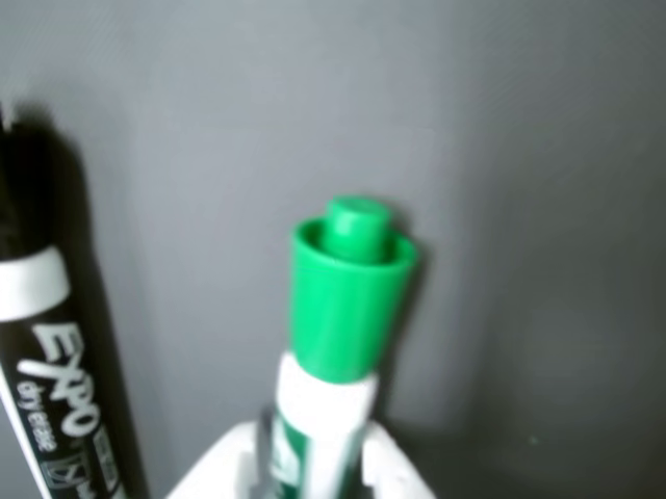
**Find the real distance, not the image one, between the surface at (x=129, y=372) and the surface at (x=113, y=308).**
2.0 centimeters

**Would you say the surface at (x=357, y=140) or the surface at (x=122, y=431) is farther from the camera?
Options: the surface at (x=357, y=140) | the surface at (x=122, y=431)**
the surface at (x=122, y=431)

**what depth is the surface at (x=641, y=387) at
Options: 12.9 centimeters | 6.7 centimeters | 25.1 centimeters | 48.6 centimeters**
6.7 centimeters

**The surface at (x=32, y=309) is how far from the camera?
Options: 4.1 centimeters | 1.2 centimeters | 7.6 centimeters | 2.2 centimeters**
7.6 centimeters

